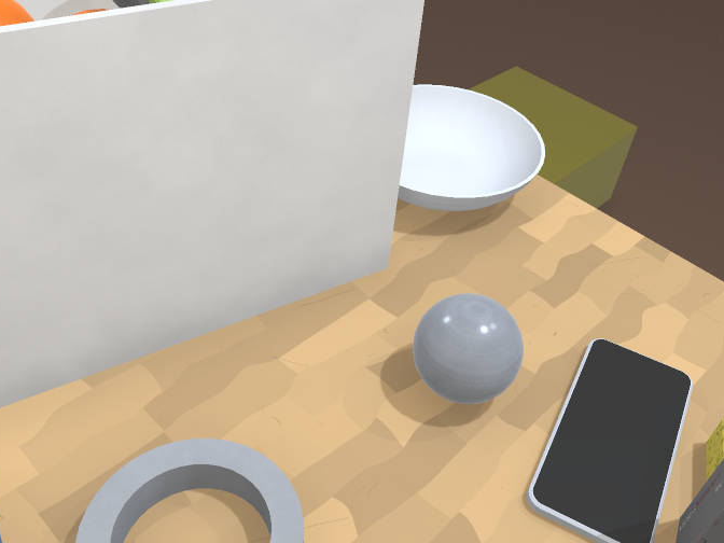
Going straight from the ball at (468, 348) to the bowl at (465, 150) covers 28.5 cm.
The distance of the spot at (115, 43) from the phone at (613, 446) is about 34.5 cm.
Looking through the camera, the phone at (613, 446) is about 43.5 cm away.
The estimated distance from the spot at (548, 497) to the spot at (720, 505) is 9.1 cm.
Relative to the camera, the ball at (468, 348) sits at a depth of 41.6 cm.
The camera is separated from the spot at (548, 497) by 40.7 cm.
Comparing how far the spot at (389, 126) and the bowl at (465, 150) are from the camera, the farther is the bowl at (465, 150).
